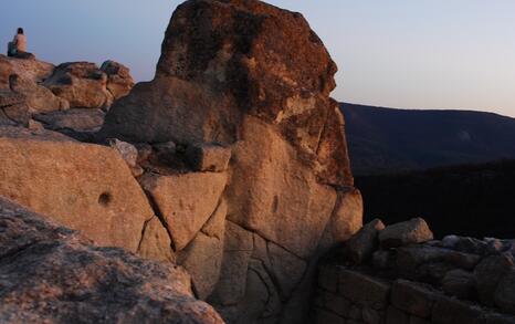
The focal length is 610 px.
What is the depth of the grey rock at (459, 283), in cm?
508.4
